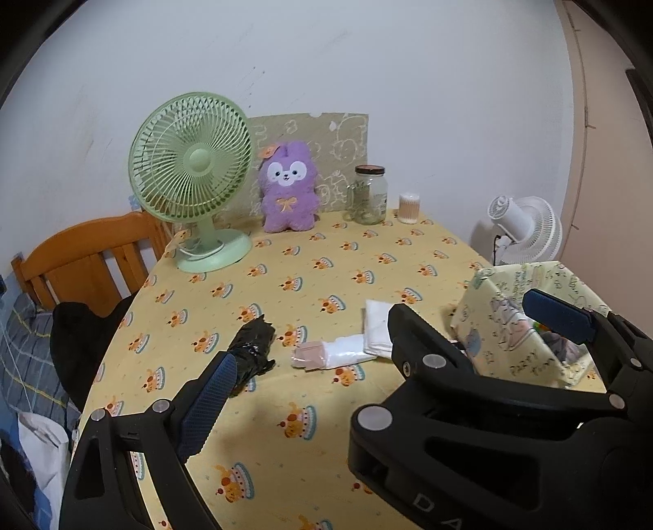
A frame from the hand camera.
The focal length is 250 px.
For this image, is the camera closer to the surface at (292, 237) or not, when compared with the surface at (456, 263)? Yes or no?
No.
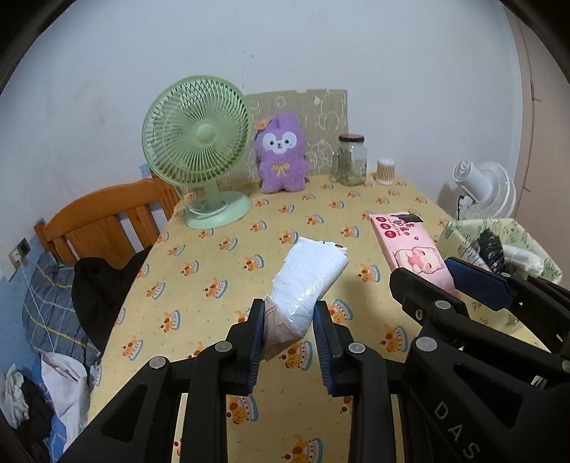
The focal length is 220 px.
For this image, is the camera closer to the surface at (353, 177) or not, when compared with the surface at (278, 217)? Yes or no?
No.
